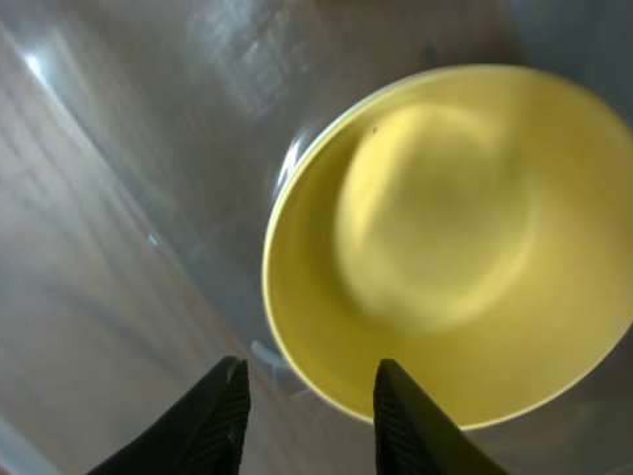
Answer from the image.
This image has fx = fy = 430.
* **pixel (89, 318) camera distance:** 0.189 metres.
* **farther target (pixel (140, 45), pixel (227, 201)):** Pixel (227, 201).
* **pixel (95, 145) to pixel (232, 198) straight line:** 0.056 metres.
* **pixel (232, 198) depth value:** 0.174 metres.
